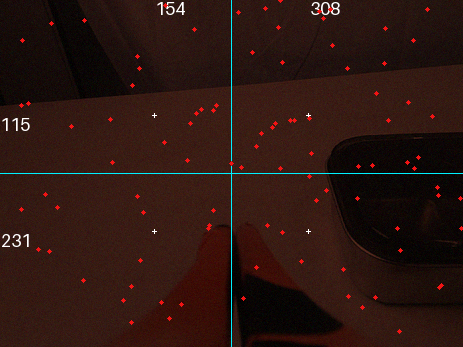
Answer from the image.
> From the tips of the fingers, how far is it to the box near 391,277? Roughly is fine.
Distance is 207mm.
